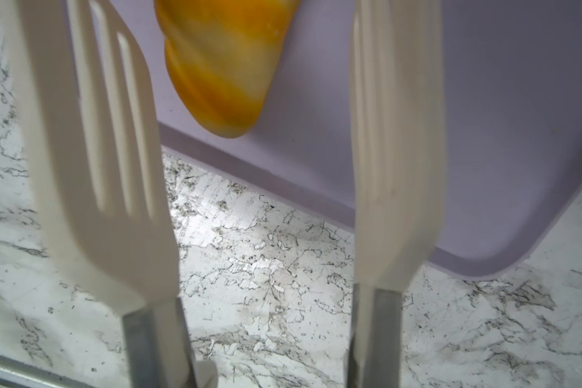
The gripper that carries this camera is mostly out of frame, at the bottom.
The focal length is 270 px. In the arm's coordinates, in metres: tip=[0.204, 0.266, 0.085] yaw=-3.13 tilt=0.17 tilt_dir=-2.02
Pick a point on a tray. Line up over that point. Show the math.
Tray: pixel (484, 130)
Spot straight below the gripper: (271, 263)
Gap right in the picture ≈ 0.116 m
Gap up in the picture ≈ 0.077 m
Picture right, in the arm's axes = (cos(yaw), sin(yaw)) = (cos(-3.13), sin(-3.13)) = (-1.000, -0.012)
Picture up, in the arm's axes = (-sin(yaw), cos(yaw)) = (0.012, -1.000)
Move = gap right × picture right + gap up × picture up = 0.116 × (-1.000, -0.012) + 0.077 × (0.012, -1.000) = (-0.115, -0.078) m
Goal = tip + move = (0.204, 0.266) + (-0.115, -0.078) = (0.089, 0.188) m
Distance to move = √((-0.115)² + (-0.078)²) = 0.139 m
Lined up before moving (within 0.02 m)? 0.139 ≥ 0.02, so no
